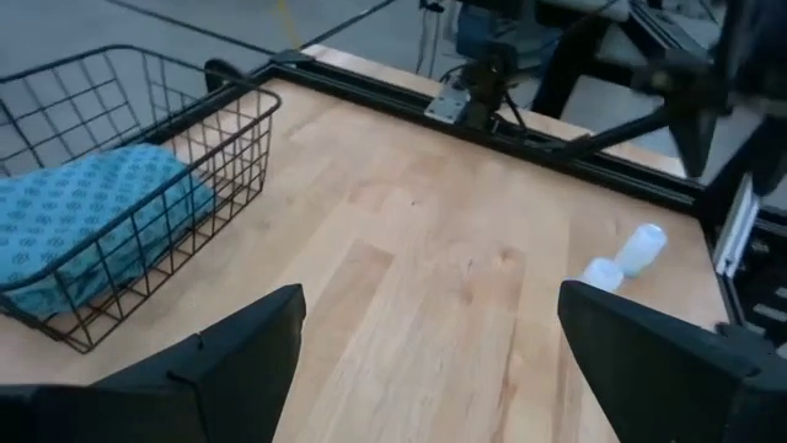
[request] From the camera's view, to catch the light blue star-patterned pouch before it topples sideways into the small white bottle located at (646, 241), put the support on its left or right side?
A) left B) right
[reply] B
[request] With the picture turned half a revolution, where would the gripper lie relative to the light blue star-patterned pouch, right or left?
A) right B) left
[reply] B
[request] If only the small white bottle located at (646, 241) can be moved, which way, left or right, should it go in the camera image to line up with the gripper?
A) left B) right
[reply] A
